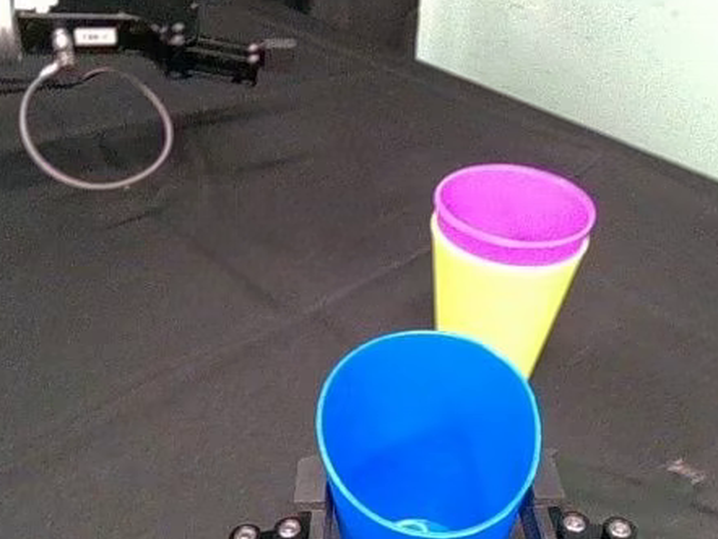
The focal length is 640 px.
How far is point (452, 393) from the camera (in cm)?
18.5
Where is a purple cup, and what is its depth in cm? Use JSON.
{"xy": [515, 215], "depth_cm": 28.9}
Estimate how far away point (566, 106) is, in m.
0.876
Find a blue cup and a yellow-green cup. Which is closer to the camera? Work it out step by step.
Blue cup: at (428, 470), depth ≈ 20.2 cm
Yellow-green cup: at (501, 310), depth ≈ 25.6 cm
Depths: 20.2 < 25.6
Answer: blue cup
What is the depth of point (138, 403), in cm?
28.5
